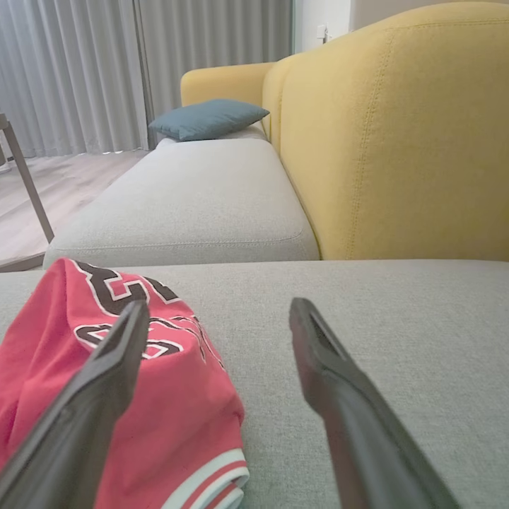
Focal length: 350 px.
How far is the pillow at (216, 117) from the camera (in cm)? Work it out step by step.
Actual size ≈ 51.1 cm
Endpoints: (160, 132), (260, 107)
Size in the image = √((260 - 160)² + (132 - 107)²) = 103 px
Depth = focal length · actual size / size in the image = 350 · 51.1 / 103 = 173.6 cm
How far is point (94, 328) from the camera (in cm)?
20.9
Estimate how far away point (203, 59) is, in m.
3.29
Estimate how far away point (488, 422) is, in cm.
23.8
